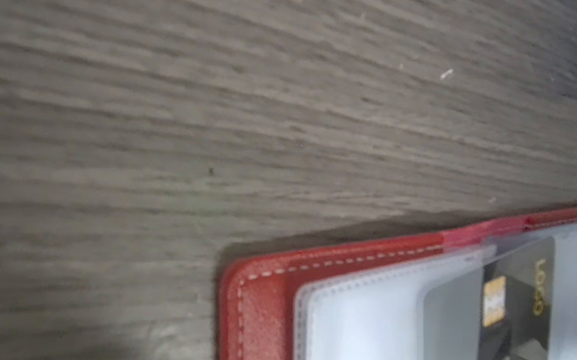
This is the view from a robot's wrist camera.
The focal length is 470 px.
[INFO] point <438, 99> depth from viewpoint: 0.12 m.
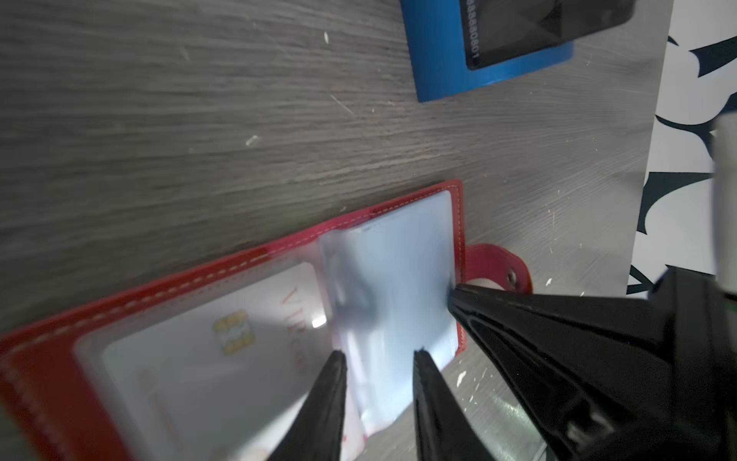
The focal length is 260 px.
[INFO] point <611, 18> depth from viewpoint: 0.08 m.
